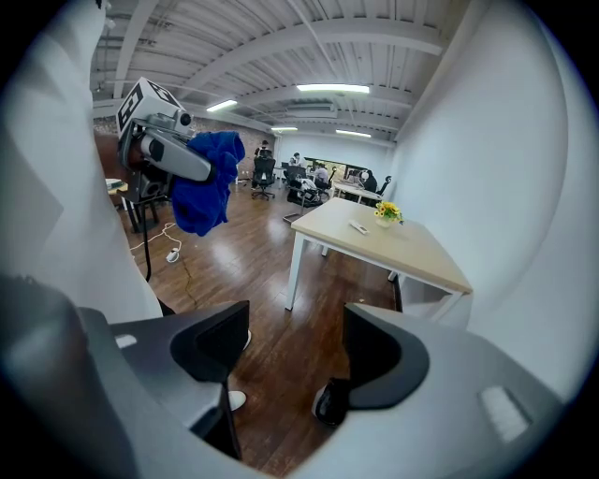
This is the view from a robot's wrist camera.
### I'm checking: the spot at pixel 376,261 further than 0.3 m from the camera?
yes

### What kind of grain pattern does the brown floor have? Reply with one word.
Wood

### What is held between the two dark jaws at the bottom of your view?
Nothing, they are open and empty

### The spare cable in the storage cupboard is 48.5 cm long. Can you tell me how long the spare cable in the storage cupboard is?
The spare cable is 48.5 cm long.

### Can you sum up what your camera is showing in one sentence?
An office-like room with a wooden floor, a light-topped table with yellow flowers on it, a device on the left holding a blue cloth, and people and chairs in the background.

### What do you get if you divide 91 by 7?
Dividing 91 by 7 gives 13.

